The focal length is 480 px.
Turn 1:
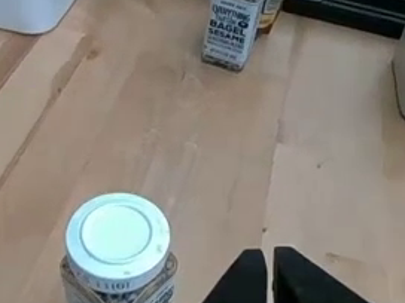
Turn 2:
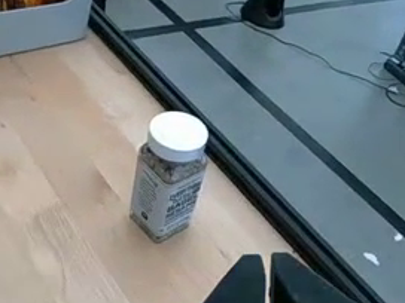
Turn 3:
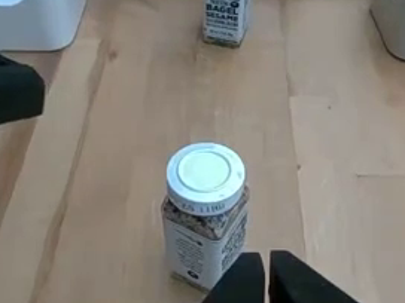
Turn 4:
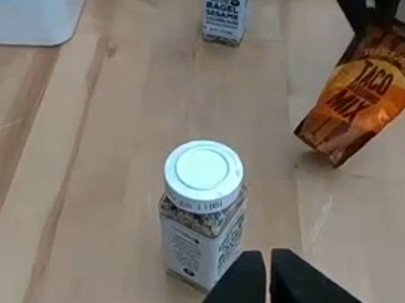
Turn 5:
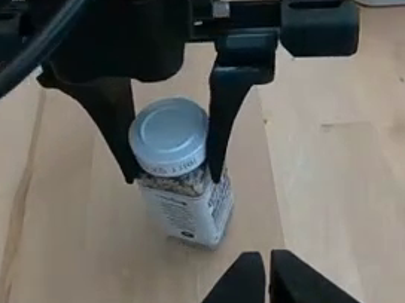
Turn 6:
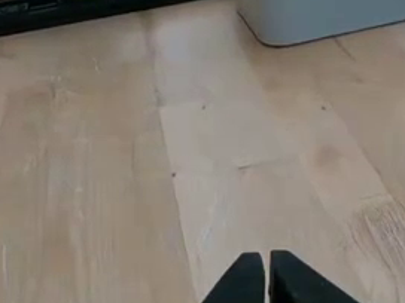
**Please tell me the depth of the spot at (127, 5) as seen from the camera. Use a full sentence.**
The camera is separated from the spot at (127, 5) by 58.8 cm.

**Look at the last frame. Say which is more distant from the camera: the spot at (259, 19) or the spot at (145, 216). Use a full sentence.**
Between the spot at (259, 19) and the spot at (145, 216), the greater distance from the camera belongs to the spot at (259, 19).

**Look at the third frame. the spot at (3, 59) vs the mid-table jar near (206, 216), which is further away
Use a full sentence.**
From the camera's viewpoint, the farther of the spot at (3, 59) and the mid-table jar near (206, 216) is the mid-table jar near (206, 216).

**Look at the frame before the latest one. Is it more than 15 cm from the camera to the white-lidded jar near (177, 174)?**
yes

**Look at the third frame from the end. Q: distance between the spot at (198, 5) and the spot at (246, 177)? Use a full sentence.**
The segment joining the spot at (198, 5) and the spot at (246, 177) has a length of 26.5 cm.

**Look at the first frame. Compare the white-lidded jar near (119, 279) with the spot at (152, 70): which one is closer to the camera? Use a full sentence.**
Of the white-lidded jar near (119, 279) and the spot at (152, 70), the shallower in depth is the white-lidded jar near (119, 279).

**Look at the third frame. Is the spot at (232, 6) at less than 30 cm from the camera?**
no

